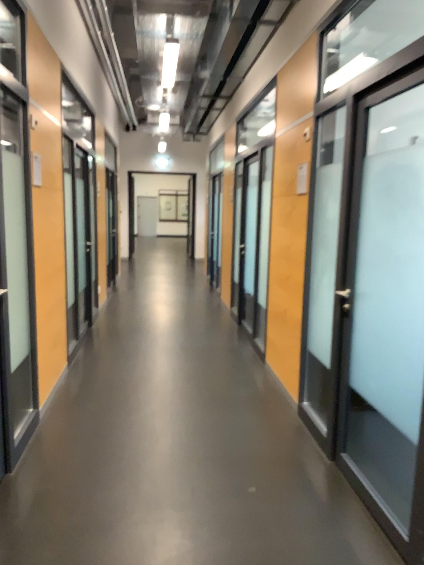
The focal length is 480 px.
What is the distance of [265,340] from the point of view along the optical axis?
14.4ft

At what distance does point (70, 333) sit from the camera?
4430mm

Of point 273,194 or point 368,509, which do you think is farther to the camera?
point 273,194

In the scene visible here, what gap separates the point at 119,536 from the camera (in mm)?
2107

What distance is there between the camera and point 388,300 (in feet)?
7.18

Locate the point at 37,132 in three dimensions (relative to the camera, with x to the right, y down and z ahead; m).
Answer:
(-1.22, -1.03, 3.32)

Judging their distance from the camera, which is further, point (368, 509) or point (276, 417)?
point (276, 417)

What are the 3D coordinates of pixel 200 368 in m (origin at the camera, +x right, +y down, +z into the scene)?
(-0.11, 0.81, 4.39)

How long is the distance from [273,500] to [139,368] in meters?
2.19

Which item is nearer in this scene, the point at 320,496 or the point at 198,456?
the point at 320,496

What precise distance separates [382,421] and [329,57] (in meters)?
2.64

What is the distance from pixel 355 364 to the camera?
256 centimetres

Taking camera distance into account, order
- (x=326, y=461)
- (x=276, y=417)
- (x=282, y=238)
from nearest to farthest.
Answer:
(x=326, y=461), (x=276, y=417), (x=282, y=238)

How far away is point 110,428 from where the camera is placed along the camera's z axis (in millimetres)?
3150

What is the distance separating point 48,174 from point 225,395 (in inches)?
84.9

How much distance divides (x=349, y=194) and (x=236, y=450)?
165 cm

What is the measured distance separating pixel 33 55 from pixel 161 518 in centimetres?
280

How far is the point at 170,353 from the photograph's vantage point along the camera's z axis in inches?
189

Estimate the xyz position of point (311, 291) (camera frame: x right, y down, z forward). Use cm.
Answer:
(66, 7, 317)

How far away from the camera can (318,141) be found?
3.21 meters

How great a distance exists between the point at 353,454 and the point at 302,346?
763mm

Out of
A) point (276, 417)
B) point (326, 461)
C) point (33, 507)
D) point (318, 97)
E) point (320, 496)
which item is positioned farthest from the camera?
point (276, 417)

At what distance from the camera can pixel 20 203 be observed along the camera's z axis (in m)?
2.74
